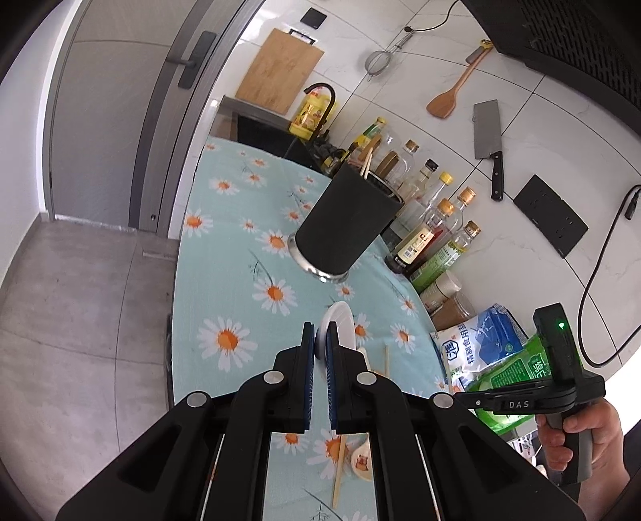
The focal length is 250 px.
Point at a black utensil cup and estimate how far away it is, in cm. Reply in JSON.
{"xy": [352, 210], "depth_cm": 32.3}
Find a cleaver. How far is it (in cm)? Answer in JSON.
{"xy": [486, 118], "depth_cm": 44.3}
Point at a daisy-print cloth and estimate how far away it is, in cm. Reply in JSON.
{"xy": [243, 301], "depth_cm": 27.7}
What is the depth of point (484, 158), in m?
0.465
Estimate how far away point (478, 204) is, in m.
0.482
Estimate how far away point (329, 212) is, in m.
0.341
